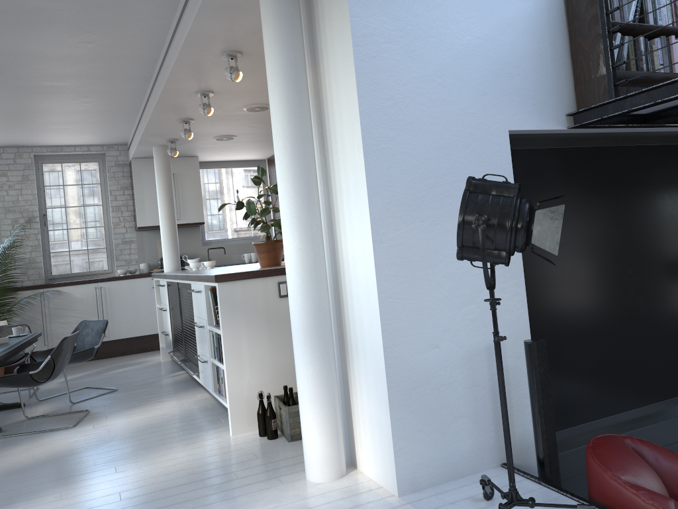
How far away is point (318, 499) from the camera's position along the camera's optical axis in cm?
310

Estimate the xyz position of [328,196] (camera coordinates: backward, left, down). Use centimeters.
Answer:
(-354, 7, -21)

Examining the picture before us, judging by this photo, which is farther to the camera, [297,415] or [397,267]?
[297,415]

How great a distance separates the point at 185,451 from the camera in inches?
162

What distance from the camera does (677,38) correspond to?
390cm

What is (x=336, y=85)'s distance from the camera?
3.30 m

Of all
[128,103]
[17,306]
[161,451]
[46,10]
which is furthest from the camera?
[17,306]

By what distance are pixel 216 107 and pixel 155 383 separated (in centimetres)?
316

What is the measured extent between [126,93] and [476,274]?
16.5 feet

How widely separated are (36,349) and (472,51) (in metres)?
7.57

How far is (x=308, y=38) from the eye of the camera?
11.9 ft

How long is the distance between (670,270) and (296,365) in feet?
8.94

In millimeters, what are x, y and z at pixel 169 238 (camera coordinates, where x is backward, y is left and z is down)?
(-8340, 2405, 104)

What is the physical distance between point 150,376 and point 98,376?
0.80 m

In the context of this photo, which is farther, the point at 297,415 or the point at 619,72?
the point at 297,415

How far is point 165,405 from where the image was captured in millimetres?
5477

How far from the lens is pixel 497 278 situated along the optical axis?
3371mm

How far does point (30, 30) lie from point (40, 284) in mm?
4898

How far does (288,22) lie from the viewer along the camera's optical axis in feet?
11.1

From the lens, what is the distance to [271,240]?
5.09m

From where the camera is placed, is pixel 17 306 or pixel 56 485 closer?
pixel 56 485

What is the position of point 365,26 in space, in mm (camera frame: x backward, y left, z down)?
(-3125, -139, -1089)

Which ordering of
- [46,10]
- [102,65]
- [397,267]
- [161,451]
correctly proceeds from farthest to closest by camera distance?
[102,65]
[46,10]
[161,451]
[397,267]
